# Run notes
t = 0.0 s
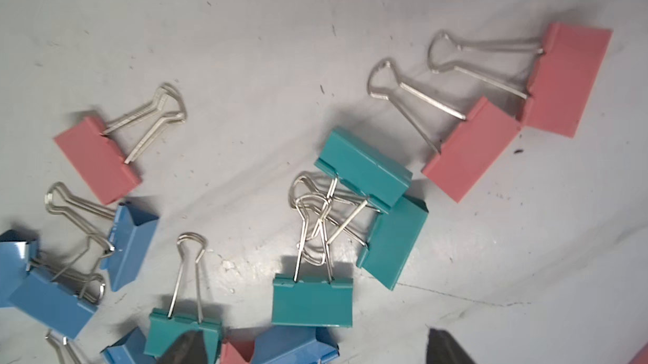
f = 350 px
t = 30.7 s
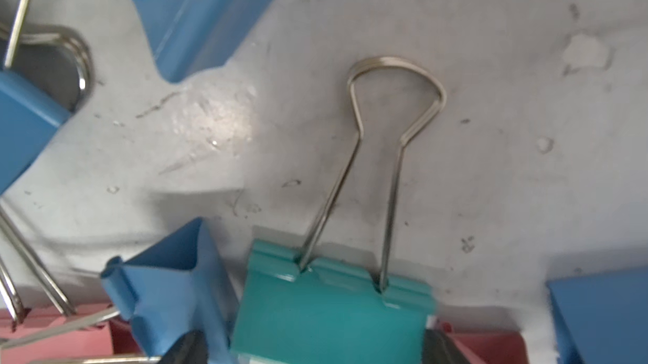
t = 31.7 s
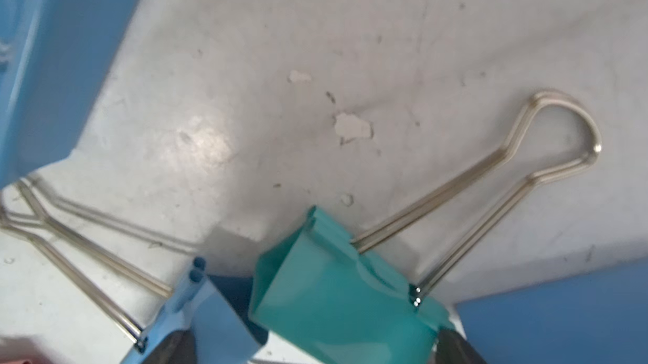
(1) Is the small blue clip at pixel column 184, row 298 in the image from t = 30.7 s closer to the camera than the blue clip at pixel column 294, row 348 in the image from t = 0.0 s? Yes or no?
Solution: yes
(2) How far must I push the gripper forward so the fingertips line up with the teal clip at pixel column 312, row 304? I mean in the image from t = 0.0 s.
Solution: 3.7 inches
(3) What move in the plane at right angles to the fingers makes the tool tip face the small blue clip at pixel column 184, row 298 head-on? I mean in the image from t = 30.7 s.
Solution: left: 1.2 inches and up: 0.8 inches
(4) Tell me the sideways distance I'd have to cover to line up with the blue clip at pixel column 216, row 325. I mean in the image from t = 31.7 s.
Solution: left: 1.0 inches
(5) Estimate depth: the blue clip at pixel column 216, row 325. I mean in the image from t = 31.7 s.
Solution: 3.5 inches
